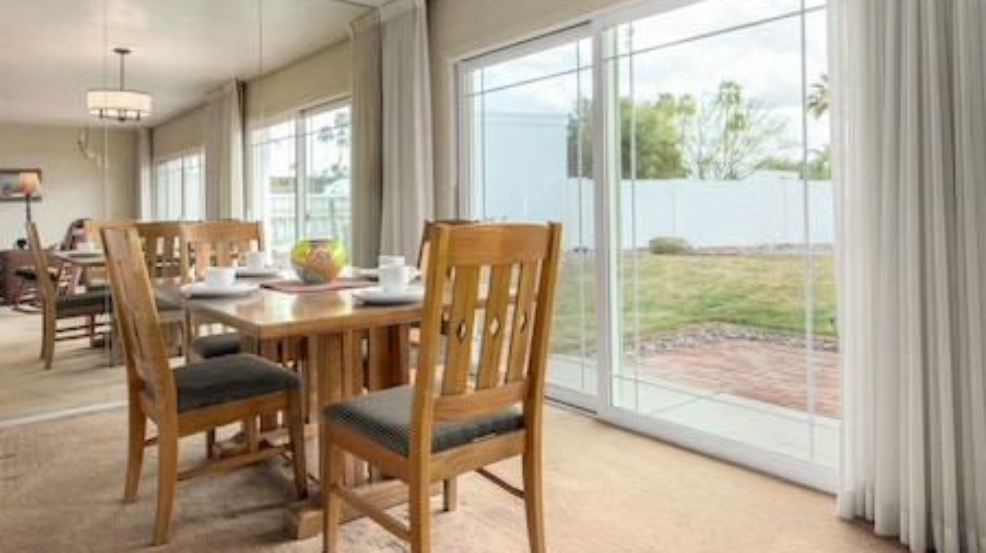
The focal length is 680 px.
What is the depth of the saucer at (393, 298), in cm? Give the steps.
Opposite edges: (353, 295), (424, 295)
Real size: about 23.3 cm
Apparent size = 424 - 353 = 71 px
Depth = focal length * real size / apparent size = 680 * 23.3 / 71 = 223.2 cm
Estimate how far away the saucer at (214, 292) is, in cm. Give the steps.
Opposite edges: (181, 291), (258, 289)
Real size: about 27.5 cm
Apparent size = sqrt((258 - 181)^2 + (291 - 289)^2) = 77 px
Depth = focal length * real size / apparent size = 680 * 27.5 / 77 = 242.9 cm
